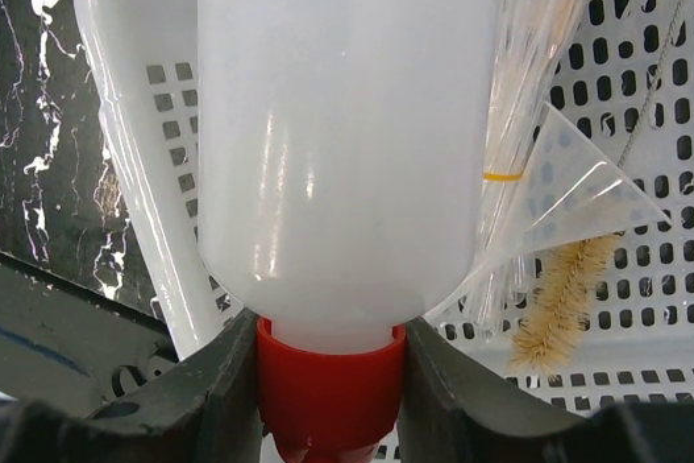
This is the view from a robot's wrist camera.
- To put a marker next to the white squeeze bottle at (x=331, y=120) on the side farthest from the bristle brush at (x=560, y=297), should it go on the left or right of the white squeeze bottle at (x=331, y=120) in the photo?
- Left.
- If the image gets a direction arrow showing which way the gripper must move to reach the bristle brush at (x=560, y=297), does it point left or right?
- Right.
